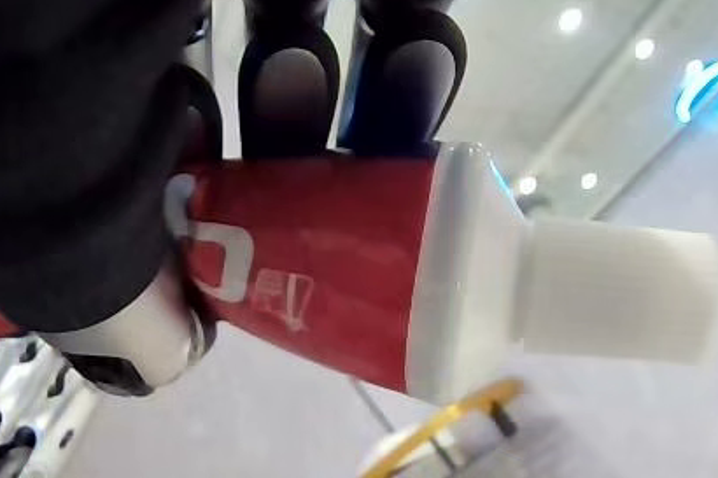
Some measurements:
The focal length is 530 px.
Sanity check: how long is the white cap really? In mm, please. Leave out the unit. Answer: 31
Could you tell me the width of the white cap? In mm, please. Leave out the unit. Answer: 20
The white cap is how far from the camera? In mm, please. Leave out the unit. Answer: 80
